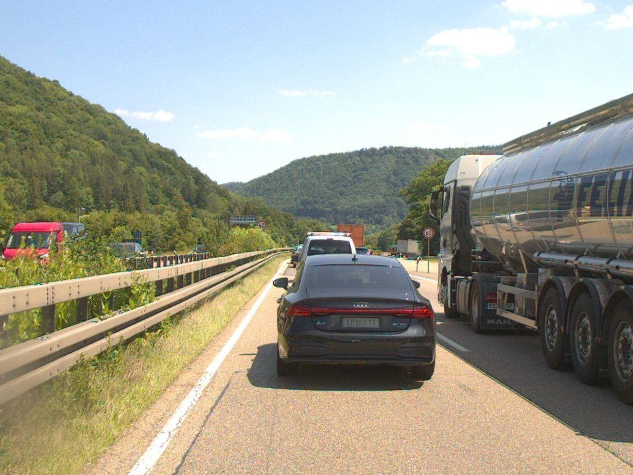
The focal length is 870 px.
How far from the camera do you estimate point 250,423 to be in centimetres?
754

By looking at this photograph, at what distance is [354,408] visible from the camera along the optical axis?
8395mm

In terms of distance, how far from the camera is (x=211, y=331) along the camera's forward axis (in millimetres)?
14827

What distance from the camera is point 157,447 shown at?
667 cm

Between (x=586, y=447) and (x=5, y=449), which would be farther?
(x=586, y=447)

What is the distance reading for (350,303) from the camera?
9.24 metres

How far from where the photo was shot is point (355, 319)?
9.32 meters

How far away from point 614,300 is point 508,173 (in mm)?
6207

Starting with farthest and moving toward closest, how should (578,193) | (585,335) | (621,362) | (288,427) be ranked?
(578,193) > (585,335) > (621,362) > (288,427)

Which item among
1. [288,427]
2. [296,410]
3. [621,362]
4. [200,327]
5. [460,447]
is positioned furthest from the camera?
[200,327]

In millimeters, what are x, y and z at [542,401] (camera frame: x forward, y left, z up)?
(8848, -2302, -1591)

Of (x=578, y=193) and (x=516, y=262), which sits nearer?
(x=578, y=193)

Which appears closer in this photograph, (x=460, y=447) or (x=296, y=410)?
(x=460, y=447)

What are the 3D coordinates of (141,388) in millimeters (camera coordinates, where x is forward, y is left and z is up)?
(8379, 1686, -1382)

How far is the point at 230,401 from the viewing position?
8585 millimetres

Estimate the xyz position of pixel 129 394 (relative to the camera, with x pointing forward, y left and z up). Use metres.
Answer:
(8.01, 1.71, -1.38)

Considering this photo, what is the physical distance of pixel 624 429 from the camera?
7.41 metres

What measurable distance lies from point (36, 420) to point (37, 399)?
47 cm

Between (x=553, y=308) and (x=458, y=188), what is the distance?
7.89 meters

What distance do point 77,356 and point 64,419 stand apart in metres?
1.07

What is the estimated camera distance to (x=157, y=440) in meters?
6.80

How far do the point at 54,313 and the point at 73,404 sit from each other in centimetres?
195

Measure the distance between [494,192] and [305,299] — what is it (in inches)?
301
